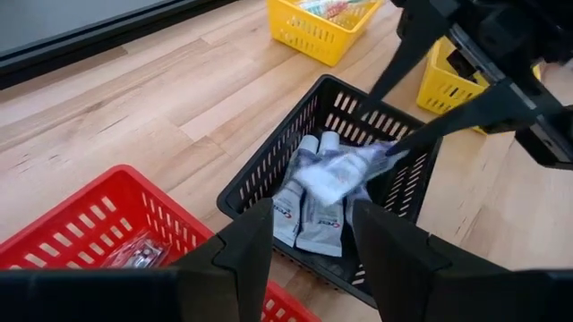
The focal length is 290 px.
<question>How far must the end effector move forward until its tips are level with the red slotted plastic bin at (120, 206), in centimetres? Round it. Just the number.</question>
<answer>6</answer>
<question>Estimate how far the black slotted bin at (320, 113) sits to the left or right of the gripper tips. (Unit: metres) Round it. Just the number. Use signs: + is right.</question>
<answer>0.02</answer>
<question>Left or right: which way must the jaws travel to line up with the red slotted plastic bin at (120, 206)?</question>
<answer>left</answer>
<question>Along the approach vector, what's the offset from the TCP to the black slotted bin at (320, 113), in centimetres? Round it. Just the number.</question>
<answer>17</answer>
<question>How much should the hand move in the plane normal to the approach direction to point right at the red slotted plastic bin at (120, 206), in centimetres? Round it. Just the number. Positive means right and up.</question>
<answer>[-11, -3]</answer>
